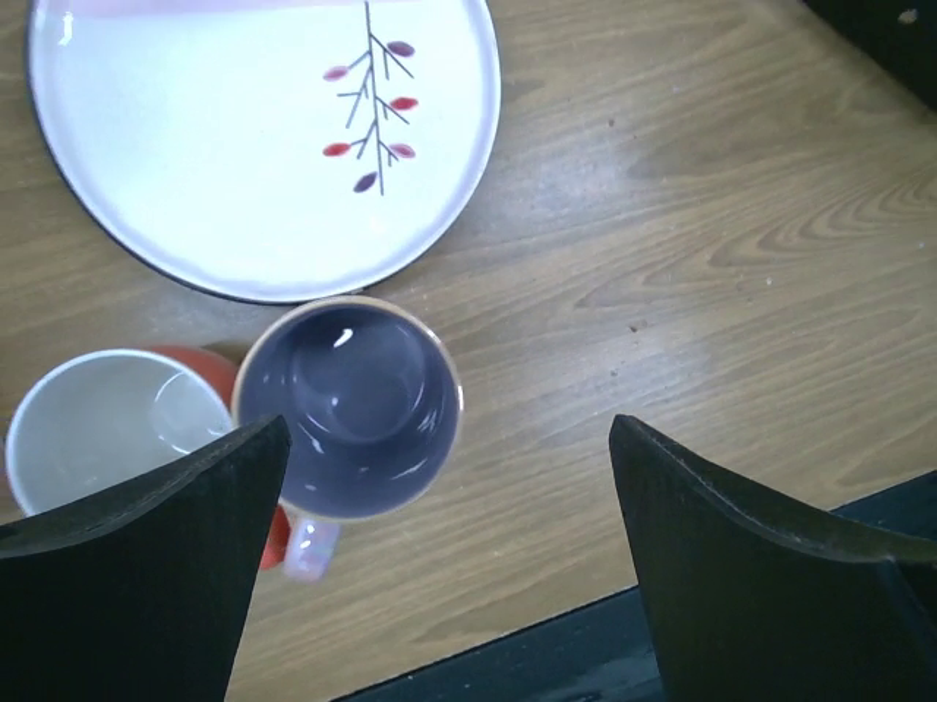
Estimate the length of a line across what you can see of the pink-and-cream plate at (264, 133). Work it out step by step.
Actual span ~ 19.8 cm
Edges: (50, 151), (491, 151)
Span in the image = 491 - 50 = 441 px
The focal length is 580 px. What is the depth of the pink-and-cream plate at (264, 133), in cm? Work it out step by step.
Depth = focal length * actual span / span in the image = 580 * 19.8 / 441 = 26.0 cm
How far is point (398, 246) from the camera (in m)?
0.278
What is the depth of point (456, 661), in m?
0.350
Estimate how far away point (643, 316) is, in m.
0.352
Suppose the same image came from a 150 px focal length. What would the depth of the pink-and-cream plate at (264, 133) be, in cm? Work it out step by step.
Depth = focal length * actual span / span in the image = 150 * 19.8 / 441 = 6.7 cm
